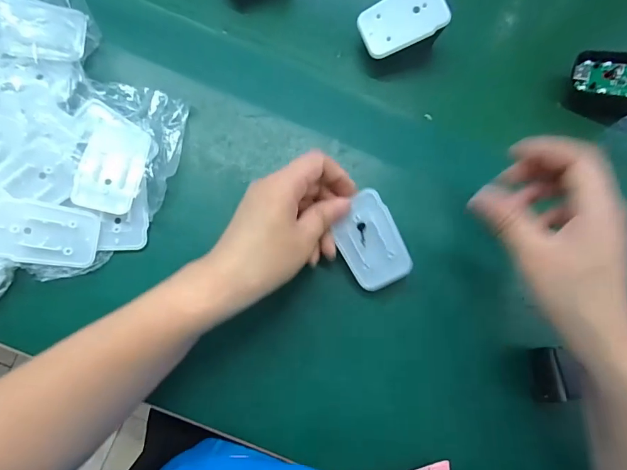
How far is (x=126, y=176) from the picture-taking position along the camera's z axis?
31.9 centimetres

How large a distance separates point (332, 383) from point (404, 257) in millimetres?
121

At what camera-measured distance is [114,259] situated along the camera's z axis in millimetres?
317

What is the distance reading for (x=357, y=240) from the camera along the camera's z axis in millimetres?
299

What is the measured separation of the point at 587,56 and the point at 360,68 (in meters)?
0.200

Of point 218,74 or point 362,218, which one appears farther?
point 218,74

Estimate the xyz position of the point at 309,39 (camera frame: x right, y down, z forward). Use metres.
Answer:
(-0.003, -0.174, 0.366)

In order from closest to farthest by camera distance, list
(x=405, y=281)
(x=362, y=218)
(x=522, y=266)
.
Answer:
(x=522, y=266) < (x=362, y=218) < (x=405, y=281)

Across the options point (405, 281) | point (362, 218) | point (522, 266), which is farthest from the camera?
point (405, 281)

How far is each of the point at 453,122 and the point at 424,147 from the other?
37mm

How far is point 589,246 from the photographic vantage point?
0.221 m

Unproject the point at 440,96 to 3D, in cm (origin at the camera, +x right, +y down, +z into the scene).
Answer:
(11.5, -12.4, 36.0)

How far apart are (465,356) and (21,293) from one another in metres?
0.351

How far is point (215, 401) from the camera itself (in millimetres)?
302

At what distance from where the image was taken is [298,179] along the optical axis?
0.847 feet

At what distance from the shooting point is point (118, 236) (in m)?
0.316

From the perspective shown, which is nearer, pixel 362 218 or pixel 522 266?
pixel 522 266

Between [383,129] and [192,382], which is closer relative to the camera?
[192,382]

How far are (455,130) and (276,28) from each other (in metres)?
0.183

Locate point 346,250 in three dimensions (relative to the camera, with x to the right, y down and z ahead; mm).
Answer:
(26, 12, 302)

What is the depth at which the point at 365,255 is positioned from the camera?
29.9cm

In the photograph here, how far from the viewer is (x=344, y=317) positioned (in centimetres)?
33.2

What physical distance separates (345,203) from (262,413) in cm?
17.6
